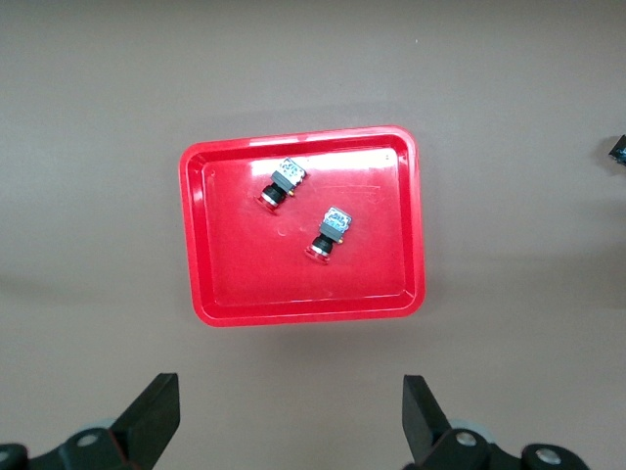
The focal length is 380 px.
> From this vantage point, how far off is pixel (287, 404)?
About 23.0in from the camera.
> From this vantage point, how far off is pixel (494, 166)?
About 20.9in from the camera.
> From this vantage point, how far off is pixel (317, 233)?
About 21.9in from the camera.
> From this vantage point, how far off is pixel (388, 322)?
About 22.1in from the camera.
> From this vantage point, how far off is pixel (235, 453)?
About 23.5in from the camera.
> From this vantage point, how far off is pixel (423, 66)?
About 20.7in from the camera.
